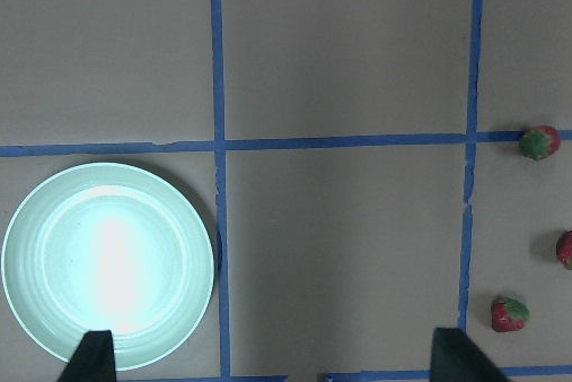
[request] How far from the tips of my gripper is the plate at pixel (107, 249)?
[reply] Approximately 368 millimeters
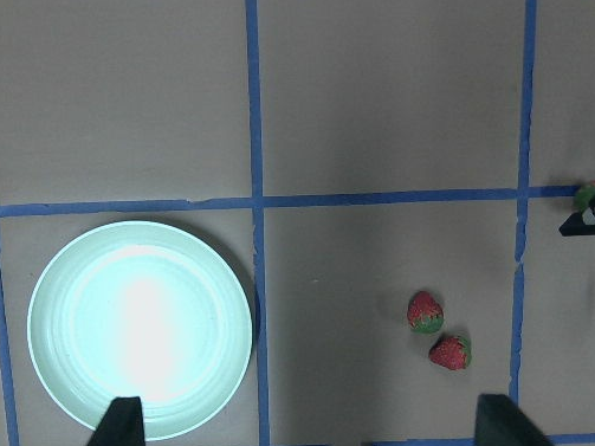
[request] How far from the tips of my gripper is the plate at pixel (138, 311)?
[reply] Approximately 363 millimeters
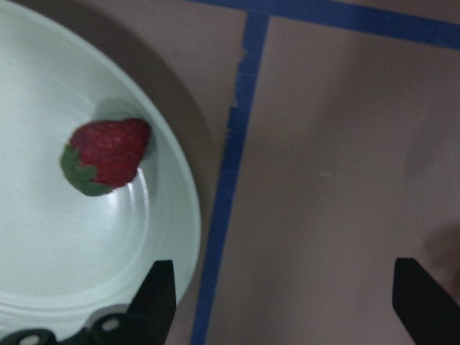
[request] How far from the tips of my gripper is the plate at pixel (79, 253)?
[reply] Approximately 115 millimeters
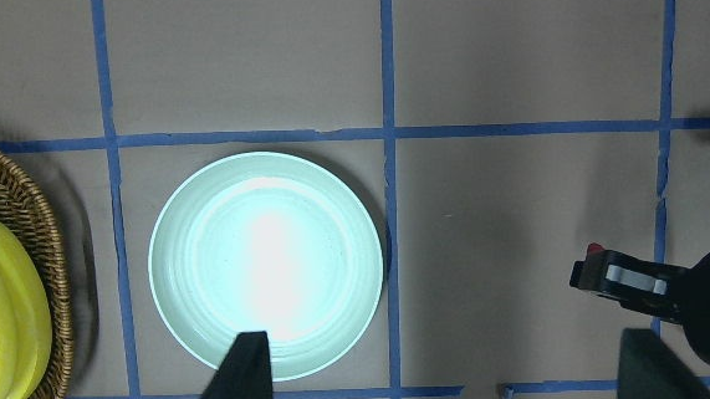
[request] How far from the tips of my gripper is the plate at pixel (265, 244)?
[reply] Approximately 367 millimeters
